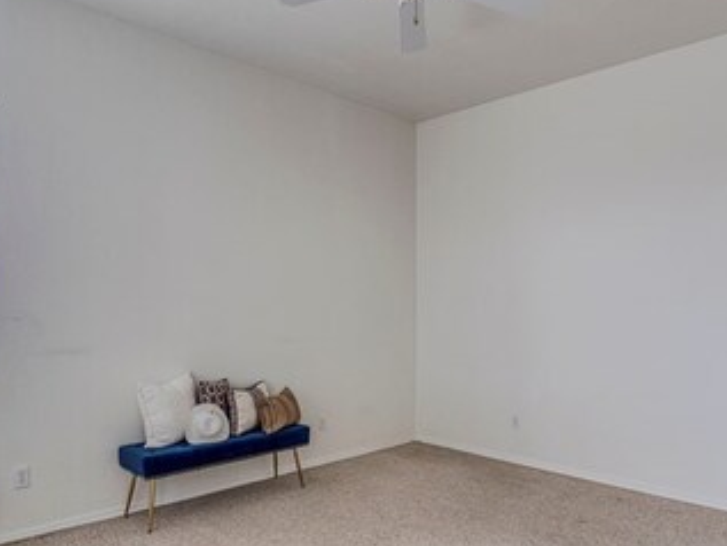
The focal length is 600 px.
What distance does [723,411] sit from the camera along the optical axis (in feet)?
11.7

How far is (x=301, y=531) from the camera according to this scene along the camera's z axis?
3365 millimetres

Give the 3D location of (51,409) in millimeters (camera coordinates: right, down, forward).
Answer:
(-1730, 780, 3481)

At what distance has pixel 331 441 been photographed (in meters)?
4.82

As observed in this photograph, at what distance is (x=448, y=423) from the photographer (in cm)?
525

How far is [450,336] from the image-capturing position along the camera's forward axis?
530 cm

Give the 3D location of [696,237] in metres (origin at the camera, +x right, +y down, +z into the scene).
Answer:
(2.19, -0.23, 3.77)

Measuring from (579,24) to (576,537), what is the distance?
301cm

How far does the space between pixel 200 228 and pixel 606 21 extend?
2879 millimetres

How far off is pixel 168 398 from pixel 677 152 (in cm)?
363

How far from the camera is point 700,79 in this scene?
12.4 feet

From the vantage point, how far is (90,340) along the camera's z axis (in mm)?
3644

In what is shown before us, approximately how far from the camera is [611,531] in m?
3.23

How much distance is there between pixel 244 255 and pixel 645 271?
283cm

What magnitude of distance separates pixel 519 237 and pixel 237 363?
2.42 meters

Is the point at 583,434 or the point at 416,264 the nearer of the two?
the point at 583,434

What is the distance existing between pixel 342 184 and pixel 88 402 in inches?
98.6

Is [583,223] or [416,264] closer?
[583,223]

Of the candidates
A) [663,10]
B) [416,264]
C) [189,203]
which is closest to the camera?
[663,10]

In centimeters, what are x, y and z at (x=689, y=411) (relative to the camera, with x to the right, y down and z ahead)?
(215, 92, 372)

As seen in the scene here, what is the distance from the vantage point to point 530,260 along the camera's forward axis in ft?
15.5

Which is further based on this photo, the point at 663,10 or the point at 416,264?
the point at 416,264

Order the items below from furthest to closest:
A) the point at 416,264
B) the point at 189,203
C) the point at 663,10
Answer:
the point at 416,264 → the point at 189,203 → the point at 663,10
